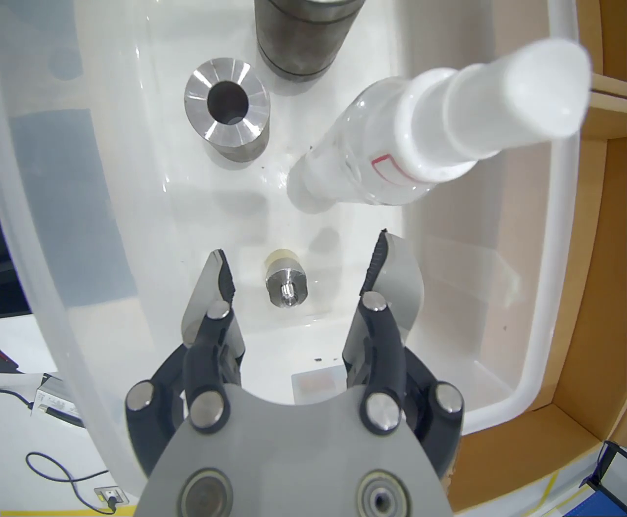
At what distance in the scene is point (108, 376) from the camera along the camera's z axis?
173 millimetres

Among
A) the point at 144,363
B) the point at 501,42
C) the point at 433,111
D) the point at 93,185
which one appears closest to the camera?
the point at 433,111

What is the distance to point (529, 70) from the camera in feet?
0.10

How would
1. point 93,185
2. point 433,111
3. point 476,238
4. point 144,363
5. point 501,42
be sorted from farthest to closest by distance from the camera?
point 144,363 → point 93,185 → point 476,238 → point 501,42 → point 433,111

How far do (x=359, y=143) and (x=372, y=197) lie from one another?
2.0 cm

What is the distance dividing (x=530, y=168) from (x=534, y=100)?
85 mm

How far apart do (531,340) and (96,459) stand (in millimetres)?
1264

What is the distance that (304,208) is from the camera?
0.552ft

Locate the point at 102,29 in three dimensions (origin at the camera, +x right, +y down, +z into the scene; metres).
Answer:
(-0.122, -0.130, 0.126)

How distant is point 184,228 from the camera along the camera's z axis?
6.29 inches

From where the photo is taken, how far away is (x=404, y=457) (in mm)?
49

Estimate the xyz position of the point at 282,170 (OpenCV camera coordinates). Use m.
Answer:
(-0.016, -0.052, 0.161)

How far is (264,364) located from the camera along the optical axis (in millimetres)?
191

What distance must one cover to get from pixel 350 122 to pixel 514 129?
0.05 metres

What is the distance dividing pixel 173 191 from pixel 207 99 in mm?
74

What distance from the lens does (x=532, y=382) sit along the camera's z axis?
0.11 meters

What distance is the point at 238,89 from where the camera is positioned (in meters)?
0.10

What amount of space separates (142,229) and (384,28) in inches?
8.32

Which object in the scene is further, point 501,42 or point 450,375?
point 450,375

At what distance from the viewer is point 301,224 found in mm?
171

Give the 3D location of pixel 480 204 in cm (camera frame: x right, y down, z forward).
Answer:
(9.1, -2.2, 11.8)

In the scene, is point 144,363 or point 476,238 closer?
point 476,238
